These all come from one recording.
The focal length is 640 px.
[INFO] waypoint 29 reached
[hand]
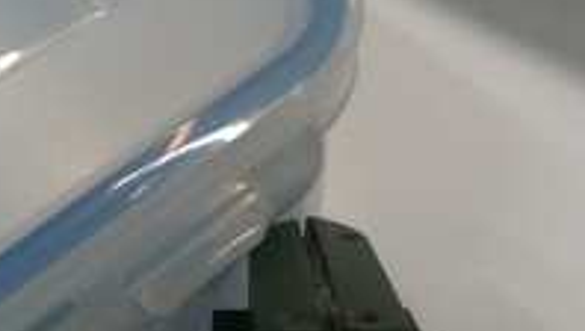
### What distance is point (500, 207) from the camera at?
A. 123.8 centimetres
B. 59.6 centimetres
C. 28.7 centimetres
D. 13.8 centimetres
D

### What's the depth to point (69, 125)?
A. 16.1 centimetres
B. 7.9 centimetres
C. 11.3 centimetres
A

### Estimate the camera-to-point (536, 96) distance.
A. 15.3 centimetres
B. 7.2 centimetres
A

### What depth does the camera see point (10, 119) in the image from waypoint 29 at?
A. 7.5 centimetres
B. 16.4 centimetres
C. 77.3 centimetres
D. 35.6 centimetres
B

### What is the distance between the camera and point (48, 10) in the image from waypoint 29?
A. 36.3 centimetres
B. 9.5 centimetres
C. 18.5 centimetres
C

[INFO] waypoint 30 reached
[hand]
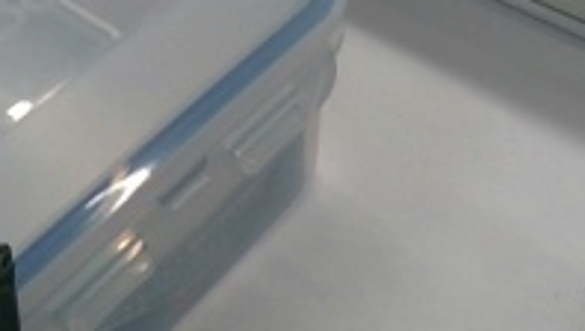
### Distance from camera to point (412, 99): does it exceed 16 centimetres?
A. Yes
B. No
A

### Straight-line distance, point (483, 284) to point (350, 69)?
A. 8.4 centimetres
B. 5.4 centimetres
A

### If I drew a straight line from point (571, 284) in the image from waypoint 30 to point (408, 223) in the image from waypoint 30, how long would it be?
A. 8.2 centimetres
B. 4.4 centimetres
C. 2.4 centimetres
B

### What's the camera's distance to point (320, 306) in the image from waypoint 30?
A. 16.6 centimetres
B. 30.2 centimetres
A

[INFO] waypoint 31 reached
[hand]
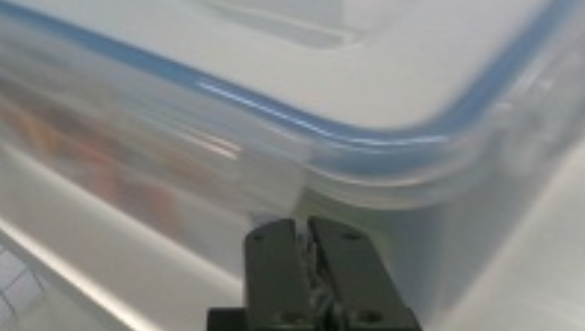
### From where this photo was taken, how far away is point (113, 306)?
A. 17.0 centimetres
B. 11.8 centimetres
A

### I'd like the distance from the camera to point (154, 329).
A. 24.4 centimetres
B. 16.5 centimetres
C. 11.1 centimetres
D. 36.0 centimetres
B

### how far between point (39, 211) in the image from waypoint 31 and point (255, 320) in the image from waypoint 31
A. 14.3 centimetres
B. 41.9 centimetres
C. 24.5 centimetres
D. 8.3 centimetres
A

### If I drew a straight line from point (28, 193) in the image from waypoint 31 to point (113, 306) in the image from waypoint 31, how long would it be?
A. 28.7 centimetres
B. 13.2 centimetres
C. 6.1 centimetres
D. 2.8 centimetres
C

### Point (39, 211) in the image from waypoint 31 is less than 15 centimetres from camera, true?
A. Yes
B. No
B

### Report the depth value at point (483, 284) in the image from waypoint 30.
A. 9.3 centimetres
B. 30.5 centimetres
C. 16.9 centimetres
C

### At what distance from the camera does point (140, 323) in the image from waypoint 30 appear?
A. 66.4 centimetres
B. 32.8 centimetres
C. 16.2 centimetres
C

